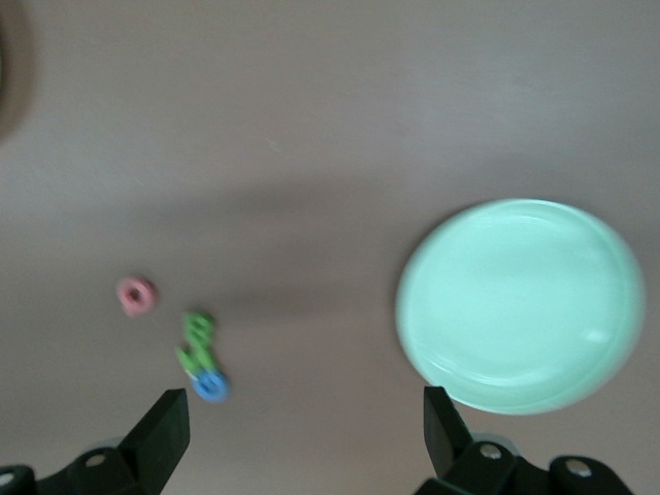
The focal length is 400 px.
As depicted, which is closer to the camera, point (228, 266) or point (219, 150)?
point (219, 150)

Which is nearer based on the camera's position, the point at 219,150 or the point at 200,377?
the point at 219,150

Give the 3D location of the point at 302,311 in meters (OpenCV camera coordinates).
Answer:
(-0.029, 0.061, 0.391)

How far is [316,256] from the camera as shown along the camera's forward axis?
0.38 m

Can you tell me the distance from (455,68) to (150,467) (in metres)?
0.34

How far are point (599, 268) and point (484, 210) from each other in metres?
0.12

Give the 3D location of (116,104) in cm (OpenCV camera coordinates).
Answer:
(-19.8, -13.3, 36.3)

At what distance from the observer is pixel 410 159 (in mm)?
351

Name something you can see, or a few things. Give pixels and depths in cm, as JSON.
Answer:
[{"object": "green plate", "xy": [521, 305], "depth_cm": 36.8}]

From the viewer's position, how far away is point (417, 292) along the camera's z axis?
1.186ft

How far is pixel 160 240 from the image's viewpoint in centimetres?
38.8

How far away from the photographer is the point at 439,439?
0.12m

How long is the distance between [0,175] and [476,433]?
21.25 inches

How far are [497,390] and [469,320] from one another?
0.07 m

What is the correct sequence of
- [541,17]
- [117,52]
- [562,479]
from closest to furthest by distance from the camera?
[562,479] → [541,17] → [117,52]

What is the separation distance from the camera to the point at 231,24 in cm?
34.0

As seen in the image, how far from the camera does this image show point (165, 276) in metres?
0.40

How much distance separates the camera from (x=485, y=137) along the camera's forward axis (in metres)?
0.34
